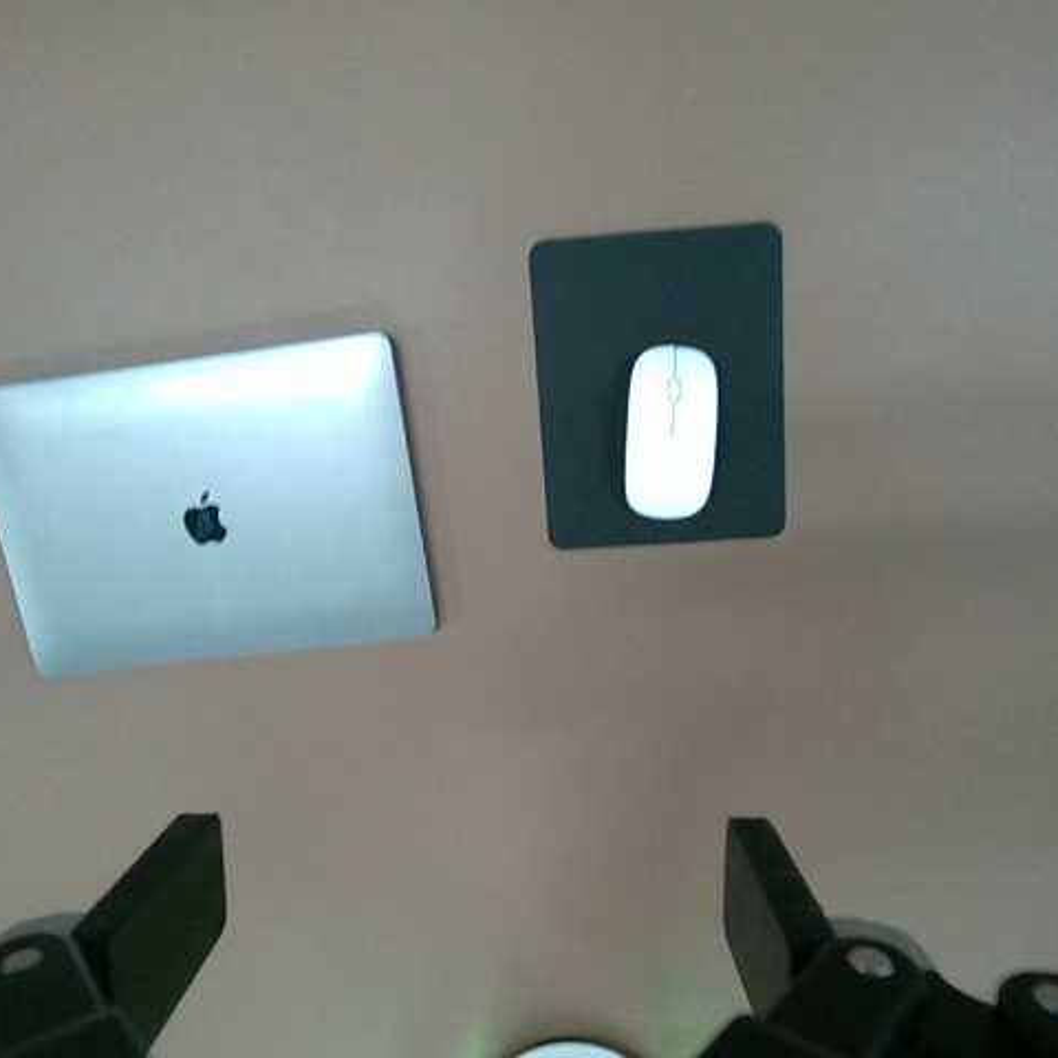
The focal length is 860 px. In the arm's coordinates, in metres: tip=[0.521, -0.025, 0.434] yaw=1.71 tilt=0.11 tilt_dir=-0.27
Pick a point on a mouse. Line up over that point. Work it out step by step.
Mouse: pixel (668, 461)
Spot straight below the gripper: (541, 505)
Gap right in the picture: about 0.084 m
Gap up in the picture: about 0.033 m
Picture right, in the arm's axes = (cos(yaw), sin(yaw)) = (cos(1.71), sin(1.71)) = (-0.139, 0.990)
Picture up, in the arm's axes = (-sin(yaw), cos(yaw)) = (-0.990, -0.139)
Move = gap right * picture right + gap up * picture up = 0.084 * (-0.139, 0.990) + 0.033 * (-0.990, -0.139) = (-0.044, 0.079) m
New position = tip + move = (0.521, -0.025) + (-0.044, 0.079) = (0.477, 0.054) m
Distance to move = sqrt((-0.044)^2 + 0.079^2) = 0.090 m
Lined up before moving (within 0.02 m)? 0.090 >= 0.02, so no
